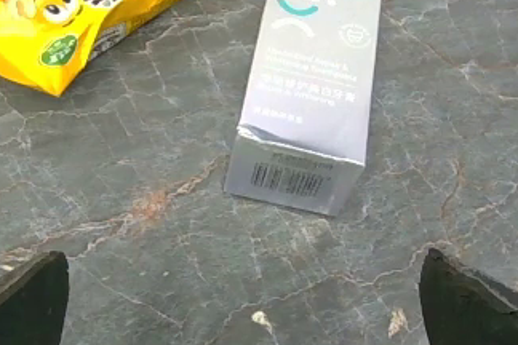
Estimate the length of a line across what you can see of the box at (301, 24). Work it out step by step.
Real size ≈ 4.2 cm
Edge pixels: (262, 16), (374, 41)
Size in the image = √((374 - 262)² + (41 - 16)²) = 115 px
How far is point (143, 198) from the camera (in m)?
0.225
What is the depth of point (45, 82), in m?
0.222
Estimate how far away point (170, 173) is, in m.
0.232
